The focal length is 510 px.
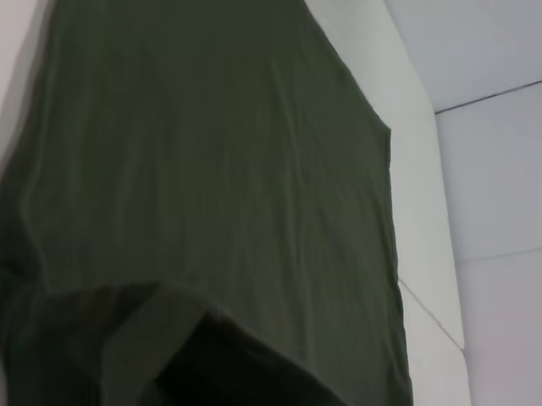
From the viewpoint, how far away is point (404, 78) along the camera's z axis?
979 millimetres

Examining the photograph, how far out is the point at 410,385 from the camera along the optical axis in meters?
0.56

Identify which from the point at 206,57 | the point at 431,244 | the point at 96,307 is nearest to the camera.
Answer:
the point at 96,307

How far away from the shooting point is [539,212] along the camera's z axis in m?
0.99

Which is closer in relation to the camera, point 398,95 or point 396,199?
point 396,199

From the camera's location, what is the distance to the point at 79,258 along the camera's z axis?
0.23 metres

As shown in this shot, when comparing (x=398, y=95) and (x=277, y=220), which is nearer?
(x=277, y=220)

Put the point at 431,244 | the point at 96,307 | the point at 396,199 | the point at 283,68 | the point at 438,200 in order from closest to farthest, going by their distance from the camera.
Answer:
the point at 96,307 → the point at 283,68 → the point at 396,199 → the point at 431,244 → the point at 438,200

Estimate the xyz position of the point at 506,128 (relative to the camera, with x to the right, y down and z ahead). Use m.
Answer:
(0.513, -0.166, 1.107)

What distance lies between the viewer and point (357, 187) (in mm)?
590

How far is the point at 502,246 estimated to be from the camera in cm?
99.8

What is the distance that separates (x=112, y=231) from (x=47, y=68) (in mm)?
82

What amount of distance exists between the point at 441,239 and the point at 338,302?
54.9 cm

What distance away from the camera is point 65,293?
21.4cm

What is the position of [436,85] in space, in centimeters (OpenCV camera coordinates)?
(37.6, -26.7, 114.1)

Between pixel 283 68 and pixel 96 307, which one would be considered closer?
pixel 96 307

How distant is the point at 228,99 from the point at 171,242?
0.14 metres

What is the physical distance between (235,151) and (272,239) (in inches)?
2.87

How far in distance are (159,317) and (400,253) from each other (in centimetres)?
50.1

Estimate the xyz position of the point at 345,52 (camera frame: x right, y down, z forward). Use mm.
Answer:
(106, -204, 684)

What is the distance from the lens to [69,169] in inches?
9.29

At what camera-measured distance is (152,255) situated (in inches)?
10.69

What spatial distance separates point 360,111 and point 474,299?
51.1 cm
